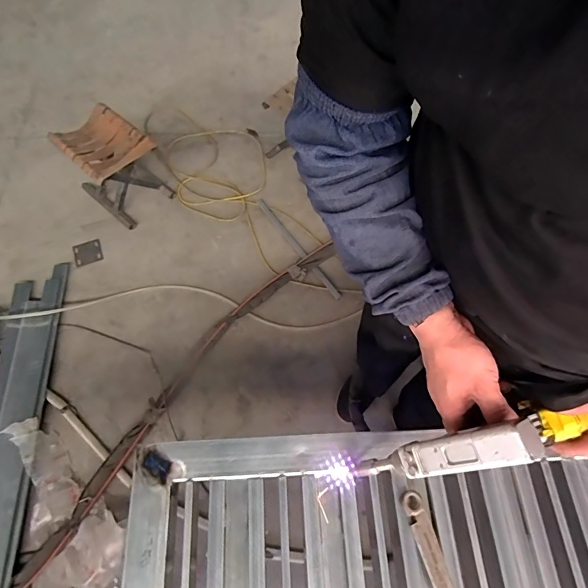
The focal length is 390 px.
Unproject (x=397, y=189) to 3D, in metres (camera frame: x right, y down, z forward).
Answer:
(0.101, -0.102, 0.377)

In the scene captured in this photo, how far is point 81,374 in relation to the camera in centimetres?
132.2

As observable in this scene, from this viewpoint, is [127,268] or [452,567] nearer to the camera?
[452,567]

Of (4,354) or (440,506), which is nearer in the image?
(440,506)

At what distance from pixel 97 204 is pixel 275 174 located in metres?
0.760

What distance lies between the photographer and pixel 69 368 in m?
1.326

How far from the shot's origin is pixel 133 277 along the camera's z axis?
147.8 centimetres

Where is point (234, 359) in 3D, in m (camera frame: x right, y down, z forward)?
(-0.204, 0.224, 1.326)

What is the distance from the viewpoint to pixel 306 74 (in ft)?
1.087

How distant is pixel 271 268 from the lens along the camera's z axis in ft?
4.894

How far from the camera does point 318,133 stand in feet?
1.178

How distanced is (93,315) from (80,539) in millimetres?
696

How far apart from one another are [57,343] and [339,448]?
4.021 feet

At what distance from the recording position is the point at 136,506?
1.606ft

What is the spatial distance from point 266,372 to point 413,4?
1210 mm

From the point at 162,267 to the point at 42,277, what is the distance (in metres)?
0.479

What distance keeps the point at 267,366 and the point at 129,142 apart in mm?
939

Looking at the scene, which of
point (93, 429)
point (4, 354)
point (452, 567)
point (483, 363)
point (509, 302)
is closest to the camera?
point (509, 302)

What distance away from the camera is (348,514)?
503 mm

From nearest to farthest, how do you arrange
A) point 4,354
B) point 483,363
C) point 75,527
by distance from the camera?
point 483,363, point 75,527, point 4,354

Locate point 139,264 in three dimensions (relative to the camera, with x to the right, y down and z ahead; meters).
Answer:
(-0.599, -0.114, 1.500)

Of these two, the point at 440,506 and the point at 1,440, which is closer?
the point at 440,506

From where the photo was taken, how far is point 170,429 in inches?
49.04
